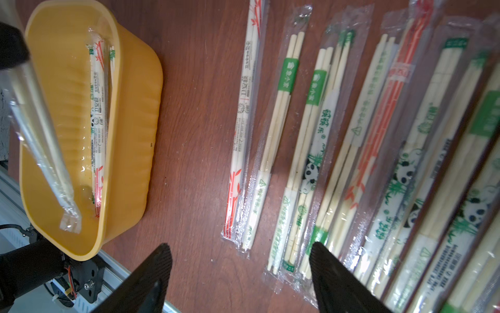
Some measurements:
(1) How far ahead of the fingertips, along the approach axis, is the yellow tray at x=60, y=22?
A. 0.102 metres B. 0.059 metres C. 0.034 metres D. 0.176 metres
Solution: D.
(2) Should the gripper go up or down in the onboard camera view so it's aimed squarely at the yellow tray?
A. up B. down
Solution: A.
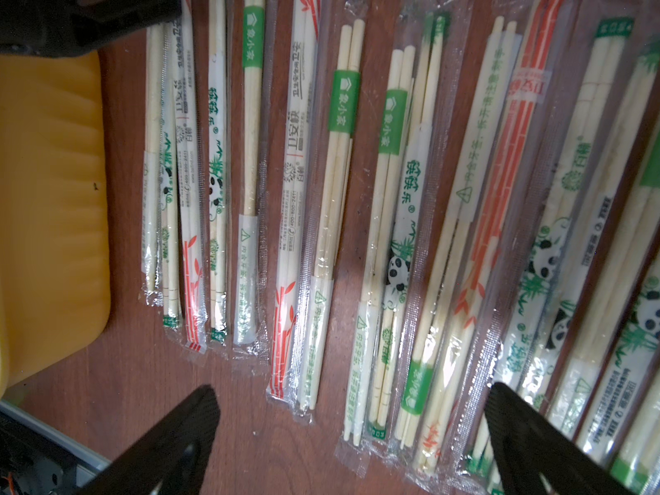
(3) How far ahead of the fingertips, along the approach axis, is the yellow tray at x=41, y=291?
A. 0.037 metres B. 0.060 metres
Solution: B.
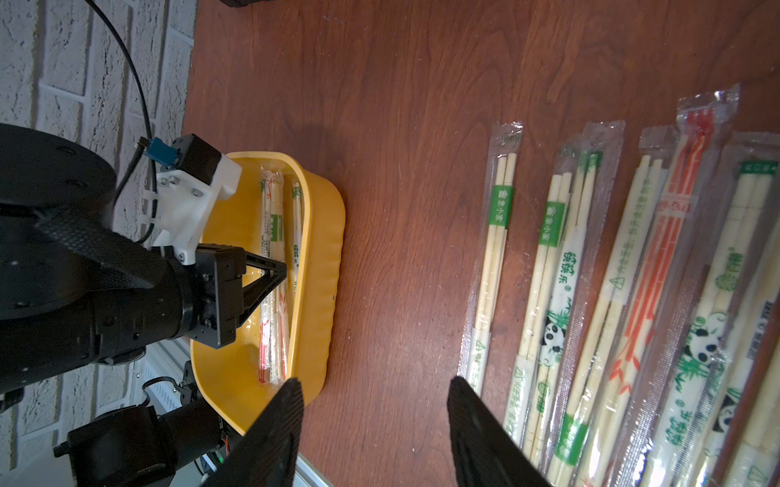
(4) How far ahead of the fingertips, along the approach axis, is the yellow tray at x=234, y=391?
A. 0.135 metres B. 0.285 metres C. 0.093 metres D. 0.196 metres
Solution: A.
